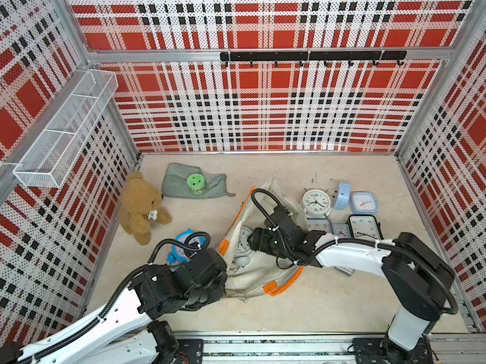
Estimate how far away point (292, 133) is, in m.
1.228
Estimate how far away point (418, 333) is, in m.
0.561
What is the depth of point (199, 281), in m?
0.550
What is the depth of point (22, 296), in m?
0.674
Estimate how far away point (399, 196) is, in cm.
108.0
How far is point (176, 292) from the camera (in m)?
0.495
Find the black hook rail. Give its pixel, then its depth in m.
(376, 56), 0.895 m
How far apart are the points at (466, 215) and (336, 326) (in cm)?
54.3
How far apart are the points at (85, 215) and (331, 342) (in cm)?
85.5
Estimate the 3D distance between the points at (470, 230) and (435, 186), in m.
0.212
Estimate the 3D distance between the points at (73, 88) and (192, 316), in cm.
75.0
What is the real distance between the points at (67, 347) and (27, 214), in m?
0.424
